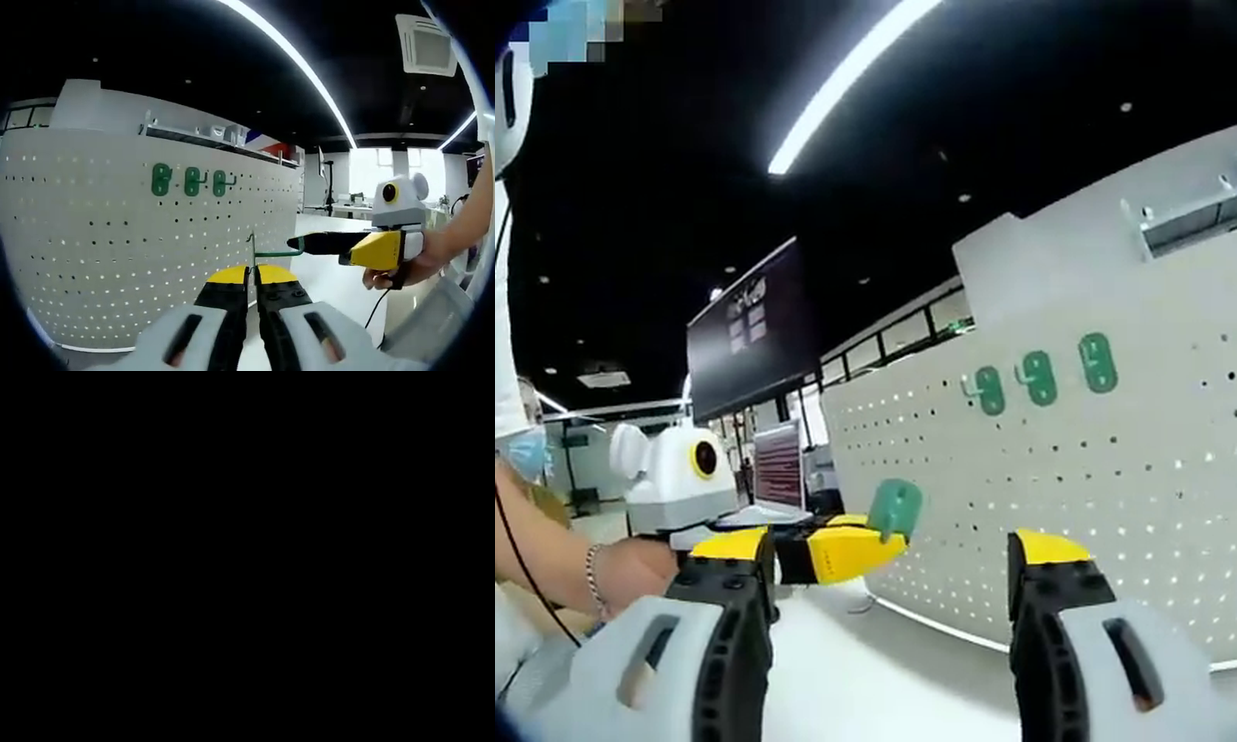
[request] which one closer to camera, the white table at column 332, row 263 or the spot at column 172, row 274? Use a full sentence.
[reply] The white table at column 332, row 263 and the spot at column 172, row 274 differ in depth, and the closer of them is the spot at column 172, row 274.
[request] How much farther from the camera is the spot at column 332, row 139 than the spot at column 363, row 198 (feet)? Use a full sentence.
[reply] The difference in camera distance, the spot at column 332, row 139 minus the spot at column 363, row 198, is 2.9 ft.
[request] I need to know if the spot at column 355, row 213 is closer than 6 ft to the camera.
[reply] no
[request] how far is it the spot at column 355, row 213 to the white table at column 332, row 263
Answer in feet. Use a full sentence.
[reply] Taking depth into account, the spot at column 355, row 213 and the white table at column 332, row 263 are 11.2 ft apart.
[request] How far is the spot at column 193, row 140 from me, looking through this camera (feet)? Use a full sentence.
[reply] The photo places the spot at column 193, row 140 at a depth of 8.2 ft.
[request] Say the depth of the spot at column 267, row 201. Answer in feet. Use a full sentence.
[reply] Relative to the camera, the spot at column 267, row 201 sits at a depth of 1.2 ft.
